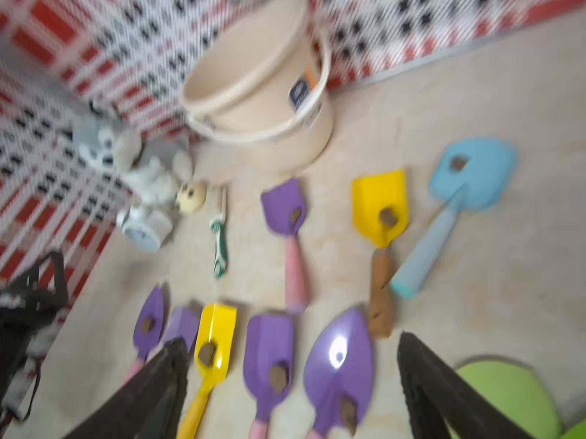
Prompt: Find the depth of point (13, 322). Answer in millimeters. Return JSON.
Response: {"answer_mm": 321}

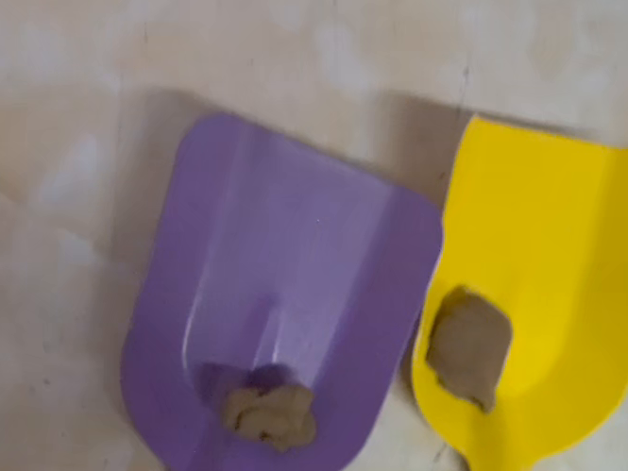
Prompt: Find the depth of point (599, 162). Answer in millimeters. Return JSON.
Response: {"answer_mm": 204}

